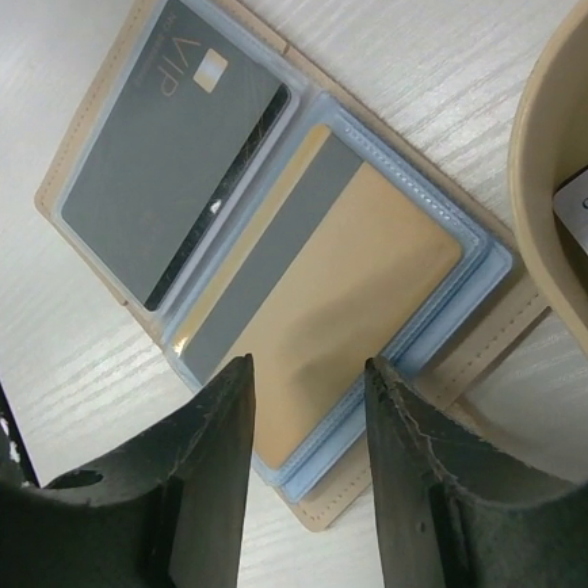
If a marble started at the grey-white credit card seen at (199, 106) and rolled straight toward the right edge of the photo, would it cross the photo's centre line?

Yes

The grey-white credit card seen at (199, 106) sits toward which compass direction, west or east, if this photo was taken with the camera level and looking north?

West

